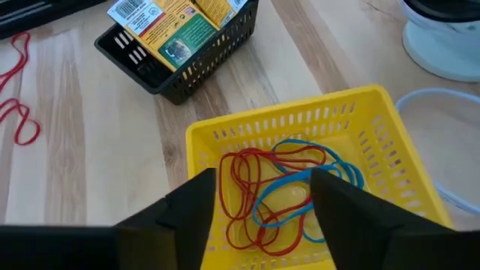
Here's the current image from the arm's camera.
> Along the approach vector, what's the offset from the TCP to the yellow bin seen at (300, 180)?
~0.087m.
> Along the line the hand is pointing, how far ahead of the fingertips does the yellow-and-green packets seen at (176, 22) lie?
~0.182m.
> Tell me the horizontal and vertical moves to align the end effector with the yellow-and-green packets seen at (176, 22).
0.077m to the left, 0.078m up.
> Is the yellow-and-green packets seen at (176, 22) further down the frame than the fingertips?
No.
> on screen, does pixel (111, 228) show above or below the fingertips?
Below.
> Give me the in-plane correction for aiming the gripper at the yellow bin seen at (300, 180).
0.041m to the right, 0.053m down.
